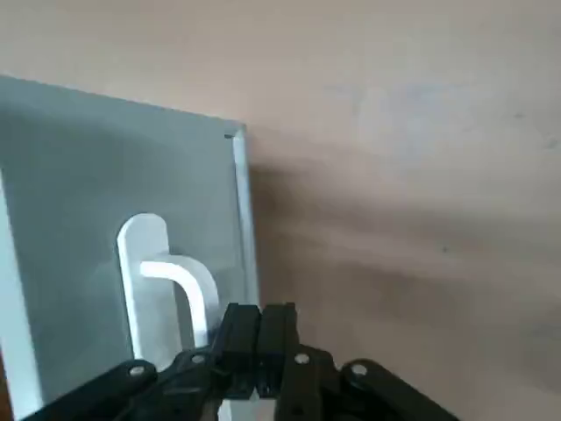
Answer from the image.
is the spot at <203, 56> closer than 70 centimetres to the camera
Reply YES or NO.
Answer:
YES
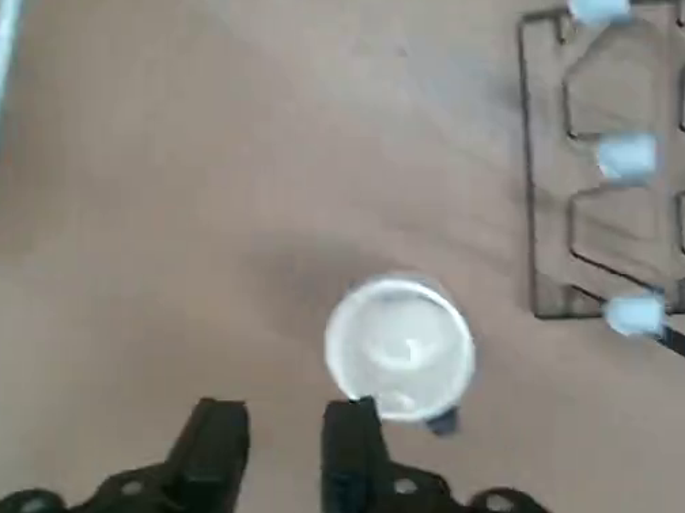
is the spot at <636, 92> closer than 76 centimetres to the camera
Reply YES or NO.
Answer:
YES
